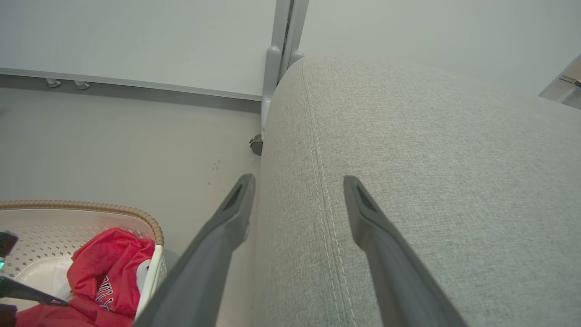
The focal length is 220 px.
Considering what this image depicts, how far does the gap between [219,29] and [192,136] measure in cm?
30.0

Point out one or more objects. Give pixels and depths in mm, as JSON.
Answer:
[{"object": "seat", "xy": [431, 181], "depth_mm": 185}]

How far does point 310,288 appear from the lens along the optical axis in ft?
0.517

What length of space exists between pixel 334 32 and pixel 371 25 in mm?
102

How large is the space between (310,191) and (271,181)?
84mm

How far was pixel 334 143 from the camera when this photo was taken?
223 mm

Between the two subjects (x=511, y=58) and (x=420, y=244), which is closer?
(x=420, y=244)

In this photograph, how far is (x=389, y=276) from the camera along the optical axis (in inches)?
2.48

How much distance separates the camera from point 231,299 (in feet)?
1.325

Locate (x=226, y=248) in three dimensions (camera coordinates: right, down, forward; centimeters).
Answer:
(-2.1, 2.8, 7.5)

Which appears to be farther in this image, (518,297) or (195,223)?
(195,223)

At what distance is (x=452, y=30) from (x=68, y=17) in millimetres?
1012

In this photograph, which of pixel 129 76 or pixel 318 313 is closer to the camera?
pixel 318 313

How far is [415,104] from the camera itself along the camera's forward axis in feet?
0.865

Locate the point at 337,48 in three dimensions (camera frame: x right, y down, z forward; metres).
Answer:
(0.137, -0.326, 0.629)

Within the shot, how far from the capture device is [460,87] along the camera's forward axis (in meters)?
0.324

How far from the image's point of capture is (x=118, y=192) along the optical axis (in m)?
0.496

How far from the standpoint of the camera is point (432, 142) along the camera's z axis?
0.716 ft
